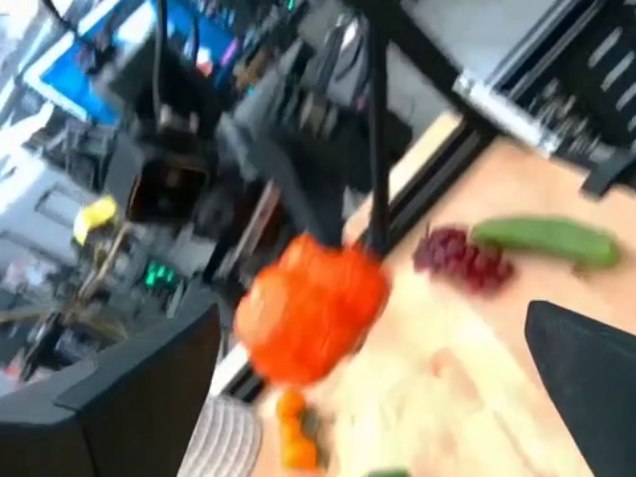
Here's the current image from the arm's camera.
In the pointing direction, the distance still to close between the jaws and the orange pepper is 7.1 cm.
The TCP must translate sideways to align with the orange pepper, by 2.4 cm left.
